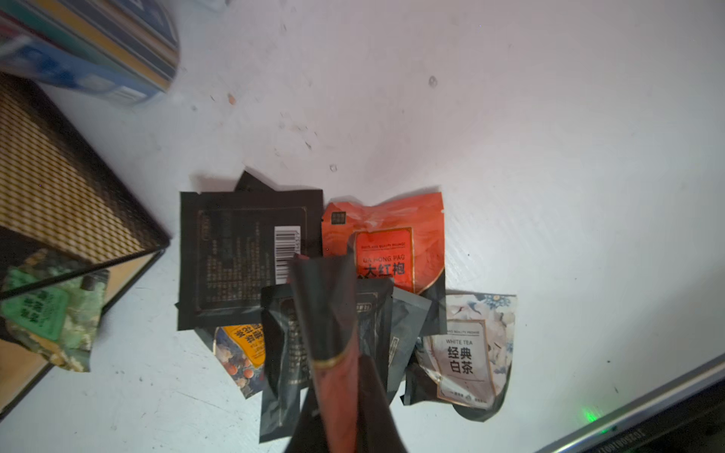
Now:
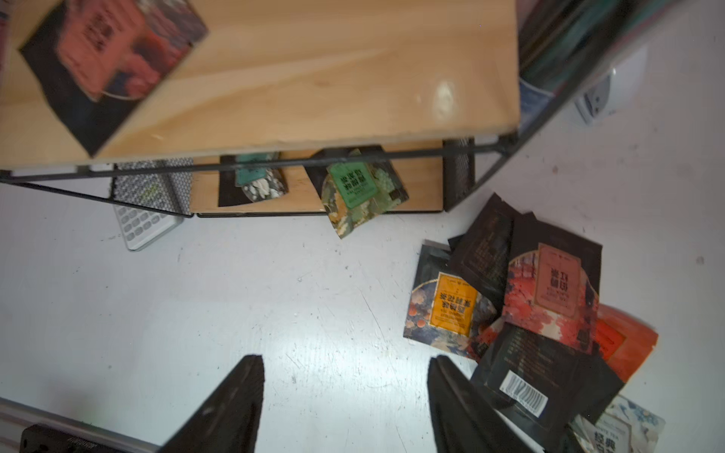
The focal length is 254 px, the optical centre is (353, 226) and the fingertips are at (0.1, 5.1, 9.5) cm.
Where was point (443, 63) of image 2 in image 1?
out of view
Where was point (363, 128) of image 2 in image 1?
out of view
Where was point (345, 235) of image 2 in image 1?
[87, 366]
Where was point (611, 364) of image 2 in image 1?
[418, 265]
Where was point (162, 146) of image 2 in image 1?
out of view
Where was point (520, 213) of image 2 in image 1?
[235, 184]
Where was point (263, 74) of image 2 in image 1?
out of view
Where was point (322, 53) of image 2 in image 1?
out of view
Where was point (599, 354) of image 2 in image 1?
[389, 286]
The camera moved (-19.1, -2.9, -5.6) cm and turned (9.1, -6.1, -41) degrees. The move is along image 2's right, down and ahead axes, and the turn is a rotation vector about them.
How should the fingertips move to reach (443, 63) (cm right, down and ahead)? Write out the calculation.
Same point in image 1: out of view, so can't triangulate
Estimated depth ≈ 10.0 cm
Right of the camera ≈ 3.5 cm
Down from the camera ≈ -6.0 cm
Offset = (right, down, depth) - fingertips = (3.5, -6.0, 10.0) - (0.1, 5.1, 9.5) = (3.4, -11.1, 0.5) cm
Between the fingers? no
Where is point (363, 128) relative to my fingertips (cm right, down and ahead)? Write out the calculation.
Same point in image 1: out of view, so can't triangulate
Estimated depth ≈ 10.5 cm
Right of the camera ≈ 0.4 cm
Down from the camera ≈ -3.8 cm
Offset = (right, down, depth) - fingertips = (0.4, -3.8, 10.5) - (0.1, 5.1, 9.5) = (0.3, -8.9, 1.0) cm
Between the fingers? no
